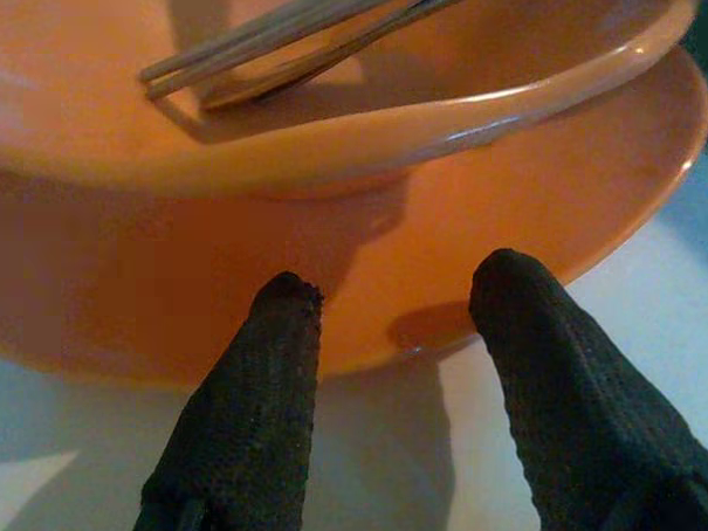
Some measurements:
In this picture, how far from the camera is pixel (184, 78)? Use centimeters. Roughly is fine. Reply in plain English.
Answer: 14 cm.
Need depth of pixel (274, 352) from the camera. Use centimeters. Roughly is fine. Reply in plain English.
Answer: 7 cm.
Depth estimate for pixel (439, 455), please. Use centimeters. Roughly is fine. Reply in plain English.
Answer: It's roughly 10 cm from the lens.
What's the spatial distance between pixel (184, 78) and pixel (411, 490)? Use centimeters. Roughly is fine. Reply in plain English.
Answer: Roughly 12 cm in a straight line.
